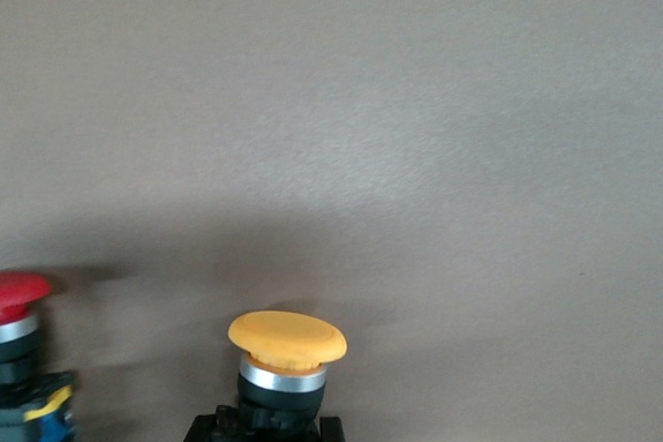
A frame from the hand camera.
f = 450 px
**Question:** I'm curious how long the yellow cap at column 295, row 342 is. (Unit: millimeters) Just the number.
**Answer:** 38

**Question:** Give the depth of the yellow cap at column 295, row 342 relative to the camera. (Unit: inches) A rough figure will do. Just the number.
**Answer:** 5

